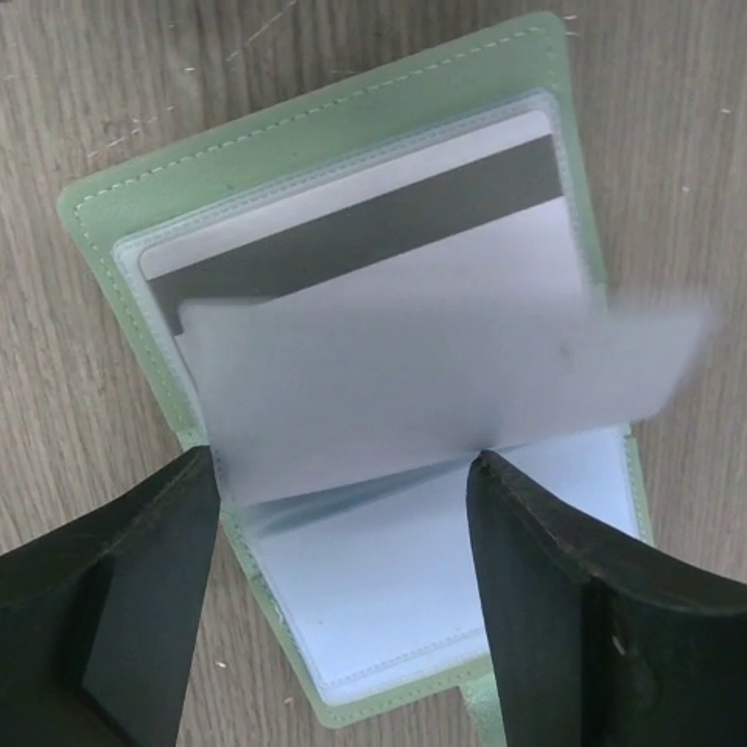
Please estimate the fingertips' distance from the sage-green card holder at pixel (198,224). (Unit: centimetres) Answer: Close to 5.9 cm.
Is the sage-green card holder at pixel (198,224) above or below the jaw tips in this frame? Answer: The sage-green card holder at pixel (198,224) appears above the jaw tips in the frame.
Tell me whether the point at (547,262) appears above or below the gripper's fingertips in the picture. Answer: The point at (547,262) appears above the gripper's fingertips in the picture.
